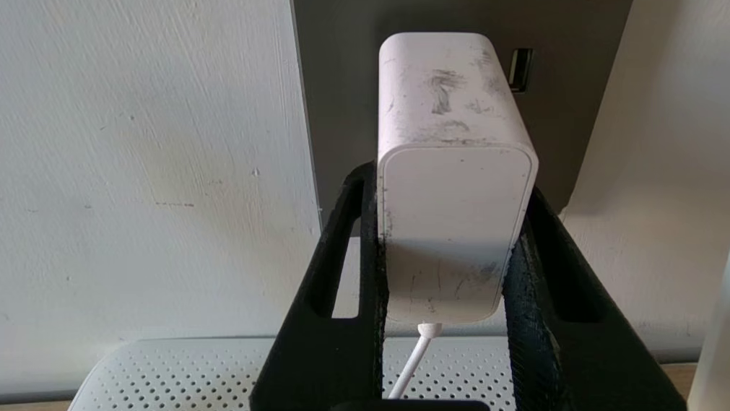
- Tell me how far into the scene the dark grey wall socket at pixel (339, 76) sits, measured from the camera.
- 0.128m.
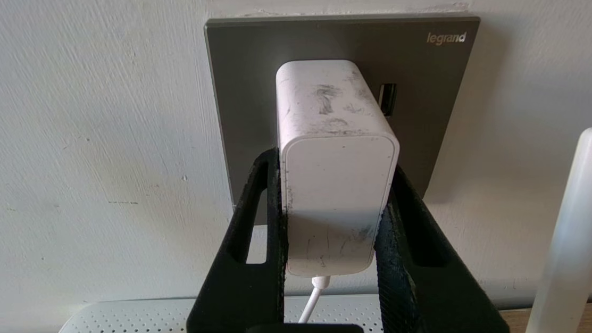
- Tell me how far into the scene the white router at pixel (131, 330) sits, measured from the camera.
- 0.189m.
